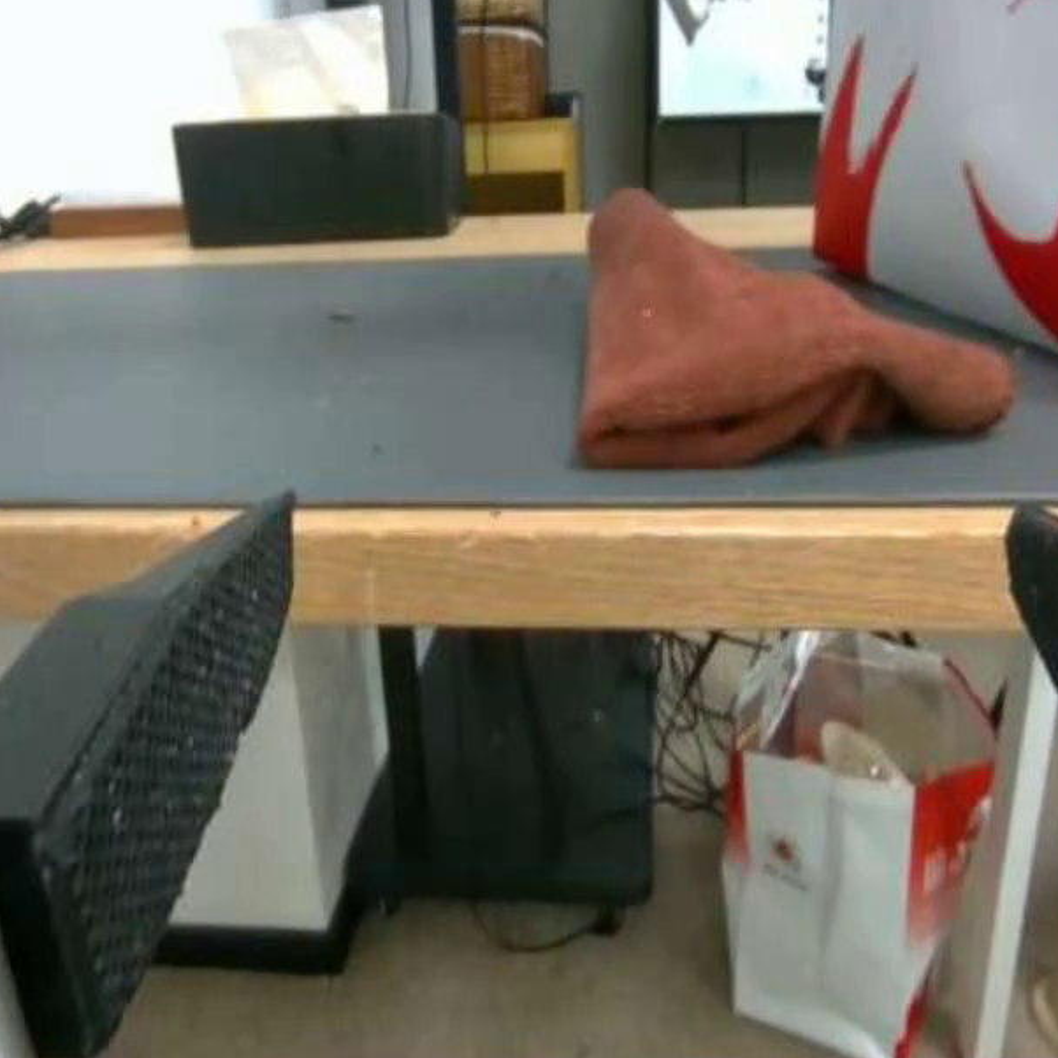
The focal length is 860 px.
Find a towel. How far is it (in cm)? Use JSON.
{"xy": [723, 362], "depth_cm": 25.2}
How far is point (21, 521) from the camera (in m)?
0.248
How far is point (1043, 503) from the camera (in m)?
0.232
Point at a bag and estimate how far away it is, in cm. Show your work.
Location: (863, 761)
Edge pixels: (727, 811), (961, 875)
Size in the image = √((961 − 727)² + (875 − 811)²) = 243 px
Actual size ≈ 28.4 cm
Distance from the camera = focal length × actual size / size in the image = 860 × 28.4 / 243 = 100.5 cm
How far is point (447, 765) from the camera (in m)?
1.431
